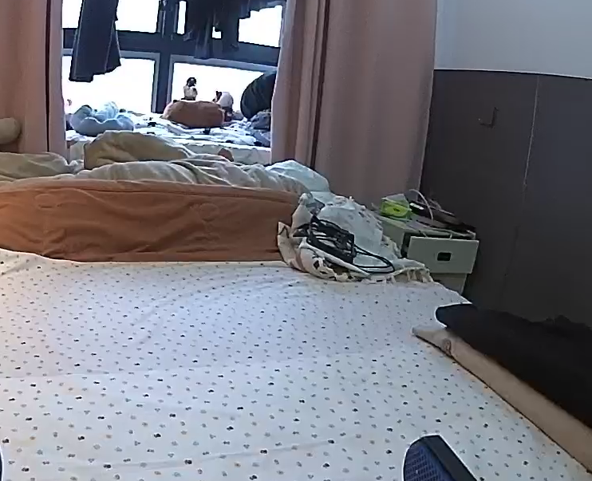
How far away does the surface at (4,75) sit from the point where this was shot? Answer in m.

1.47 metres

is the black garment @ (562,364) closer than 0.3 metres to the camera

no

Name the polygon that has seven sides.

Heptagon

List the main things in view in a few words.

Bed, sheet, cables, curtains, window, nightstand, folded cloth

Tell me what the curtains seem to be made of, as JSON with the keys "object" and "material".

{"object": "curtains", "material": "fabric"}

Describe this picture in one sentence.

A bedroom with a bed covered in a white dotted sheet, a bundle of dark cables lying on it, and a bright window with pink curtains behind.

Tell me the distance from the camera to the surface at (11,124). Answer in m.

1.53 metres

